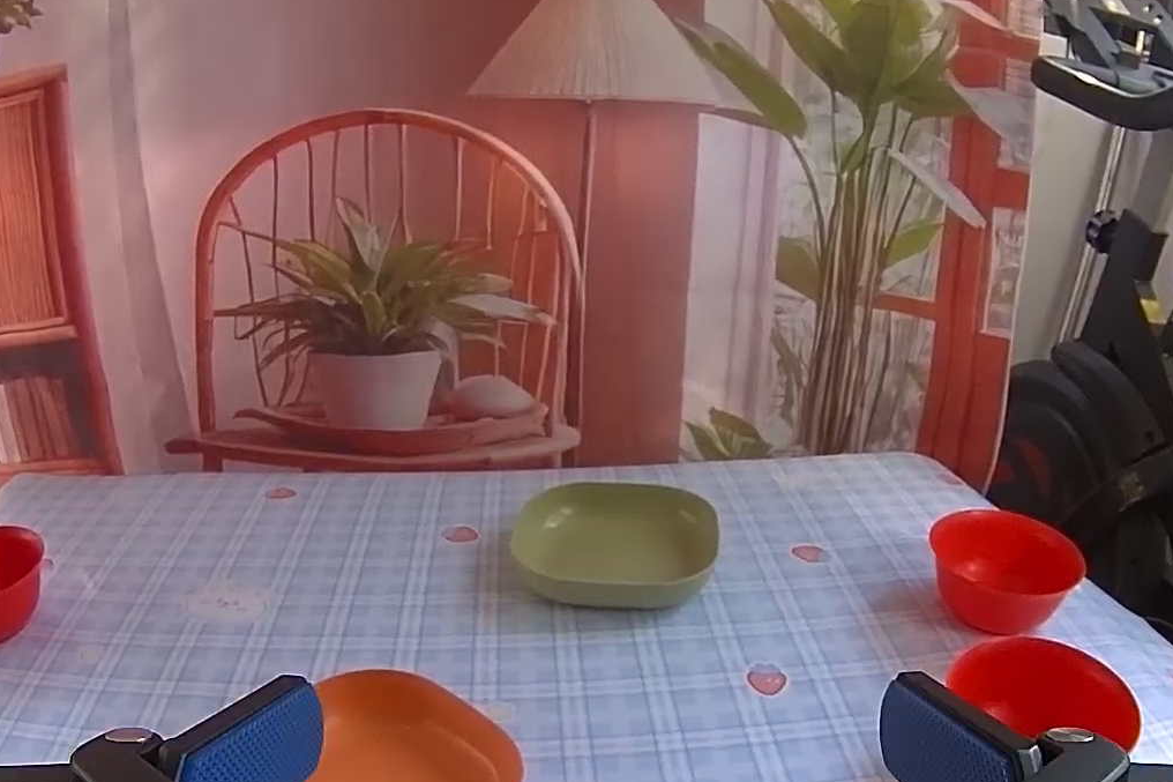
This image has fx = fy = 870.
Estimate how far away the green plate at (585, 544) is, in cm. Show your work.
Physical size ≈ 15.0 cm
Opposite edges: (512, 545), (718, 545)
Size in the image = 718 - 512 = 206 px
Depth = focal length · physical size / size in the image = 870 · 15.0 / 206 = 63.3 cm
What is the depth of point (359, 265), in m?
0.843
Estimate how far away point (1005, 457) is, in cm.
111.3
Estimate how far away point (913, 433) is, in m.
0.978
